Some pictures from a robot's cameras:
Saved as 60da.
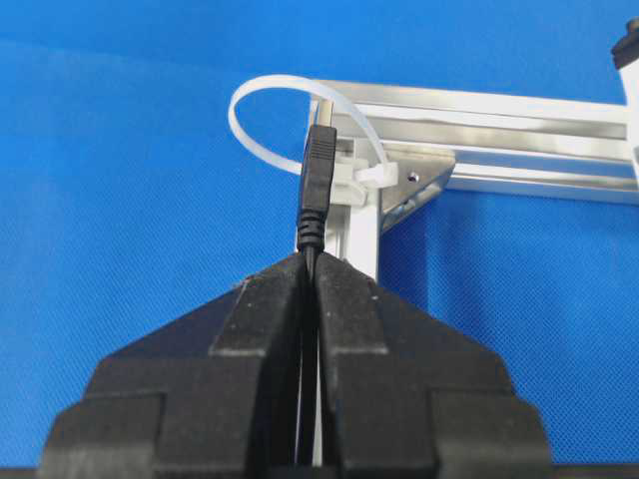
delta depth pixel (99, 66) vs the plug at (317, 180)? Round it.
0.13 metres.
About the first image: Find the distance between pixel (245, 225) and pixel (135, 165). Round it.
0.06 metres.
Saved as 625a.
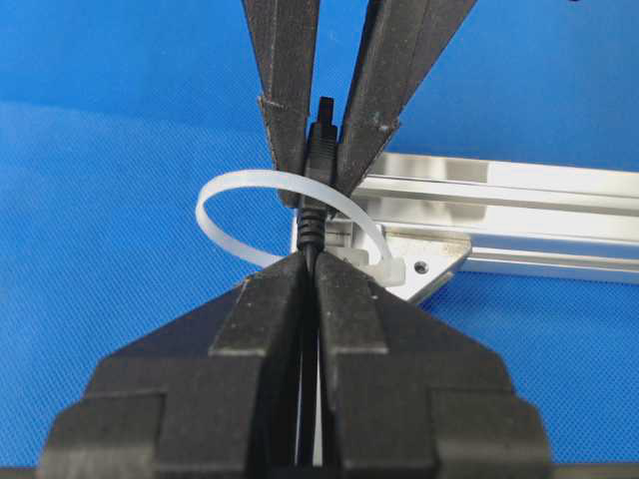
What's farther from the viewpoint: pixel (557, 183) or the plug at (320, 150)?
Pixel (557, 183).
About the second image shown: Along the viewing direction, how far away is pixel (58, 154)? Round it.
0.25 metres.
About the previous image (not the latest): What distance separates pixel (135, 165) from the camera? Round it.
0.28 metres.
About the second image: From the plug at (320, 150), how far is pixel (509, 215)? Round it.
0.08 metres.
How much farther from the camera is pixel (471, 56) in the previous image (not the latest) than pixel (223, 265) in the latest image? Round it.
0.08 metres.
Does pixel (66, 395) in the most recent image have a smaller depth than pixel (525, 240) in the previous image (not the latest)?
Yes.
